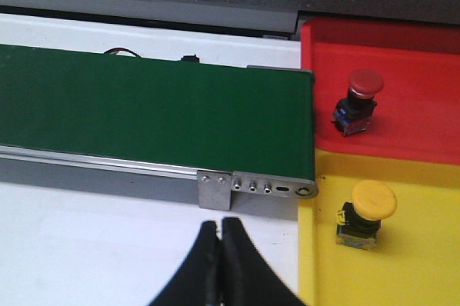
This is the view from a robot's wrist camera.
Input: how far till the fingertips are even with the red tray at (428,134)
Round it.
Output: 34 centimetres
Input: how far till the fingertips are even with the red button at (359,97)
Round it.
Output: 31 centimetres
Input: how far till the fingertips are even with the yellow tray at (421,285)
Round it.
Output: 19 centimetres
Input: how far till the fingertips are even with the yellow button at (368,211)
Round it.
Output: 19 centimetres
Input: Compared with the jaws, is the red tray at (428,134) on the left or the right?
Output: Right
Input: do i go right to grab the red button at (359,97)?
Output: Yes
